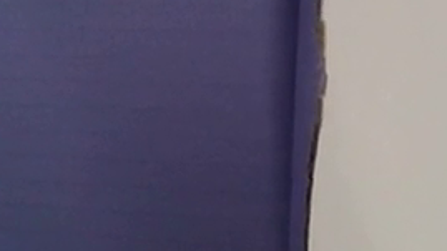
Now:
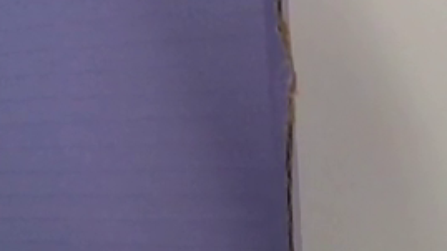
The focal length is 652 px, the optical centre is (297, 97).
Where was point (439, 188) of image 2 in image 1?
[341, 205]
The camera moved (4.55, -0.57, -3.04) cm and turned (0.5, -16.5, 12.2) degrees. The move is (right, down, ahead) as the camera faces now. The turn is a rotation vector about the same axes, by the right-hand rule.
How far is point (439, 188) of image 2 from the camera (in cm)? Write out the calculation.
Same point in image 1: (341, 205)
Lens distortion: small
With the camera's turn undone = (341, 205) rotated by (-0.5, 16.5, -12.2) degrees = (563, 185)
Parallax in x = 563 - 439 = 124 px
Pixels from centre = 563 - 297 = 266 px
Depth = (focal length * move right - pixels from centre * move ahead) / parallax = (652 * 4.55 - 266 * (-3.04)) / 124 = (2966.6 - (-808.64)) / 124 = 3775.24 / 124 = 30.4 cm
